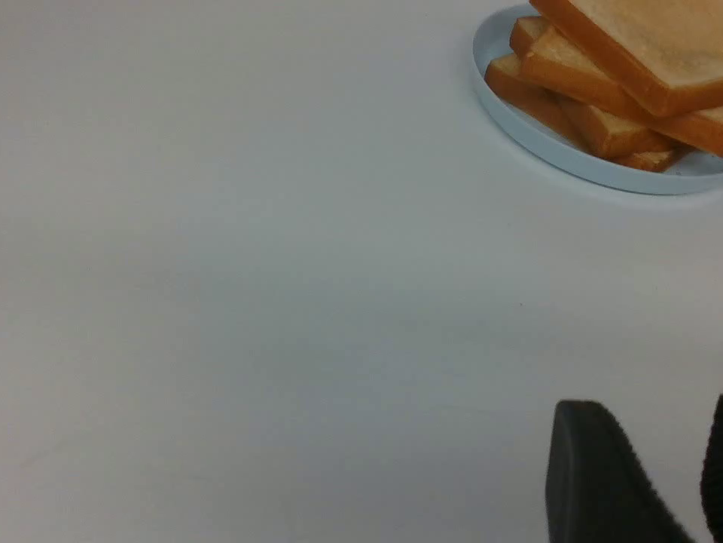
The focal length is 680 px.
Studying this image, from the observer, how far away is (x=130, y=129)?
1.083ft

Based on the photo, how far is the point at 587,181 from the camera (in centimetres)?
36.0

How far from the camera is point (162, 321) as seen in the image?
257 millimetres

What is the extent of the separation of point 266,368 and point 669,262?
20.4cm

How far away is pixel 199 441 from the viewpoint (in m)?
0.226

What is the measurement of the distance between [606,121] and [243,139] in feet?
0.605

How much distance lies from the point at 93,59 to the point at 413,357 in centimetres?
23.7

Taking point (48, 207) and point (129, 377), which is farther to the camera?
point (48, 207)

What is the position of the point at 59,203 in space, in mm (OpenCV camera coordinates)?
(-125, -28, 291)

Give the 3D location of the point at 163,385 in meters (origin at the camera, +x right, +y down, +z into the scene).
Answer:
(-0.068, 0.039, 0.239)

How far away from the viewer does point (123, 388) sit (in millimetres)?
235

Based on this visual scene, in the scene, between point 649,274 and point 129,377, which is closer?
point 129,377

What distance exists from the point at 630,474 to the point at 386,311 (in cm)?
18.8

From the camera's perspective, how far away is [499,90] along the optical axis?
0.391 meters

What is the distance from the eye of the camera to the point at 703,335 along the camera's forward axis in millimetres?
295

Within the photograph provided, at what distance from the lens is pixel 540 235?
1.065ft

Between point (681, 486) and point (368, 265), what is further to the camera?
point (368, 265)

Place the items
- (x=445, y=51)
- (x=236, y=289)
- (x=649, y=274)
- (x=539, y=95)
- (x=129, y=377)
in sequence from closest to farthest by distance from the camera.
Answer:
(x=129, y=377), (x=236, y=289), (x=649, y=274), (x=539, y=95), (x=445, y=51)

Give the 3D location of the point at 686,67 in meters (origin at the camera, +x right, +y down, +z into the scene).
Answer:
(0.163, -0.102, 0.336)

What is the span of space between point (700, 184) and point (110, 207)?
0.293 m

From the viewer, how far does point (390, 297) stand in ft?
0.926

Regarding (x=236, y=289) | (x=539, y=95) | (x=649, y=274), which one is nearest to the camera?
(x=236, y=289)

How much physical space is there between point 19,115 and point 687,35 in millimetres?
338
